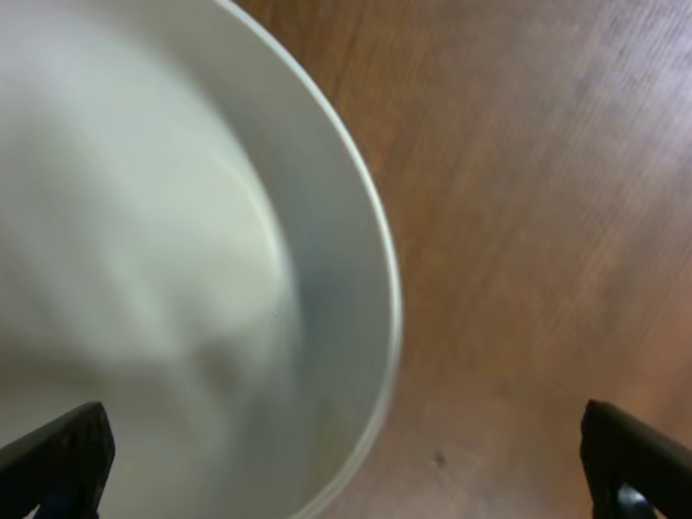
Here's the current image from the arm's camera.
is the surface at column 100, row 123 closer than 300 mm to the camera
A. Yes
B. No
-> A
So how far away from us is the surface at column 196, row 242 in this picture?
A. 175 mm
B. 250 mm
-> A
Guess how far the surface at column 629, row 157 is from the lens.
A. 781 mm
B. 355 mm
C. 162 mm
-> C
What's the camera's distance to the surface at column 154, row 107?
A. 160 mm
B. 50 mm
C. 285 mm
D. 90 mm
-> A
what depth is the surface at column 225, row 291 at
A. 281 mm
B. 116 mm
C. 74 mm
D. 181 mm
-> D
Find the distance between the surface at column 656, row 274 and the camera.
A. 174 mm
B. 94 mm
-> A
